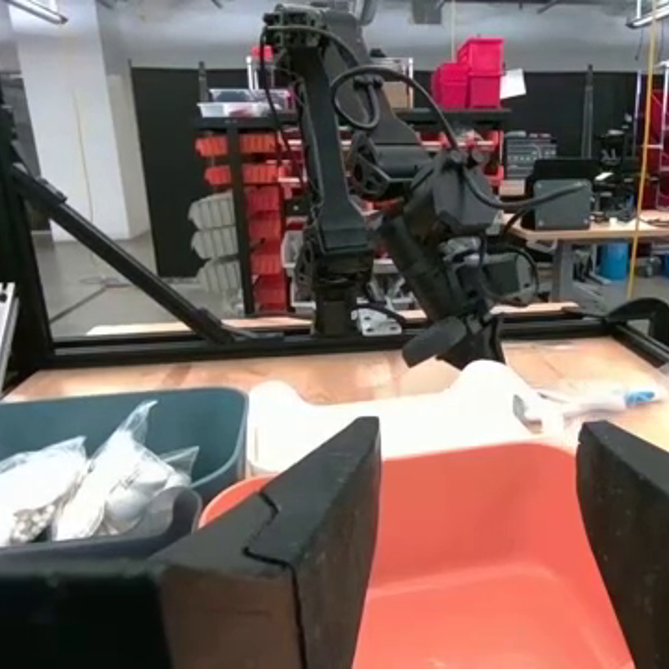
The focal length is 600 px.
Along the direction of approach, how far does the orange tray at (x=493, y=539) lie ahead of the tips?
8.6 in more.
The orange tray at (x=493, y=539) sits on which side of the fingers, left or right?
Right.
